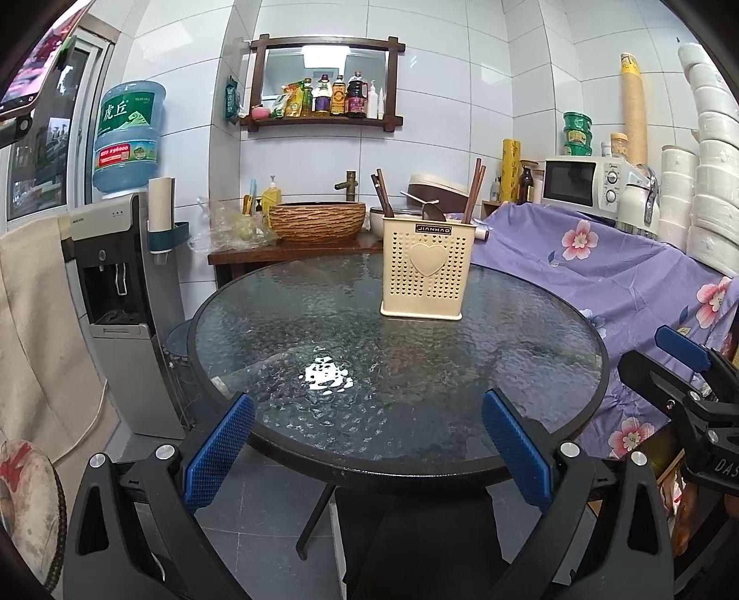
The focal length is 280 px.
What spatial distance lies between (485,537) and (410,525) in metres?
0.080

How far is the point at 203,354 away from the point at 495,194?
1.532 meters

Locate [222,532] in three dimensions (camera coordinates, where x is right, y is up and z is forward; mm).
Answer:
(-463, -704, 598)

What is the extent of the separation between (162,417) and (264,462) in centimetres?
44.3

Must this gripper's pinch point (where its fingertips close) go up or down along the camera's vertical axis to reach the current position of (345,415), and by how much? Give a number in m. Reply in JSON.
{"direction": "down", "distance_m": 0.062}

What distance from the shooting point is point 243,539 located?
59.5cm

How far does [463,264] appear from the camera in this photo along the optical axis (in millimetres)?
407

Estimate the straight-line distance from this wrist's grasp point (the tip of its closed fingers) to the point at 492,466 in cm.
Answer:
14.6

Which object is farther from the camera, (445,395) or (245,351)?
(245,351)

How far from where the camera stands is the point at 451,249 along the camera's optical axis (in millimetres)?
397

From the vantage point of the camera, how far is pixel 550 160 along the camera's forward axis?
94.5cm

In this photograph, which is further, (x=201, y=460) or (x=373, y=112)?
(x=373, y=112)

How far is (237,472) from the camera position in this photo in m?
0.836

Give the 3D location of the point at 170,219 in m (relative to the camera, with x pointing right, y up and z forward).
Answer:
(-0.604, 0.277, 0.677)

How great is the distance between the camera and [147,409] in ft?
2.631

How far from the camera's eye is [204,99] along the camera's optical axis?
26.53 inches

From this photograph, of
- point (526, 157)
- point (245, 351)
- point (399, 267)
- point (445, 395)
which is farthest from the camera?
point (526, 157)

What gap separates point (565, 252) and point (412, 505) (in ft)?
3.159

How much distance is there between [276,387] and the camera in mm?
284

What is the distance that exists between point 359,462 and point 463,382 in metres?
0.157

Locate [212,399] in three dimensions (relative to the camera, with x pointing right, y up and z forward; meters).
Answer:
(-0.164, -0.092, 0.254)

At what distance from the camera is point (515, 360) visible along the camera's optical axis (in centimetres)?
34.0

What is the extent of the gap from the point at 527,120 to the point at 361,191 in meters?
1.029

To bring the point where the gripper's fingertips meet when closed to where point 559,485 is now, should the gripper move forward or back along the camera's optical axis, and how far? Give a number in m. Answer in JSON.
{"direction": "back", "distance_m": 0.078}

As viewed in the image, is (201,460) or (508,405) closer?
(201,460)

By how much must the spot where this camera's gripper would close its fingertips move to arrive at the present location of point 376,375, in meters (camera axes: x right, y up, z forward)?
(0.008, -0.037, 0.182)

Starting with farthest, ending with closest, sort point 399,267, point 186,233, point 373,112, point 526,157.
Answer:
point 526,157 → point 373,112 → point 186,233 → point 399,267
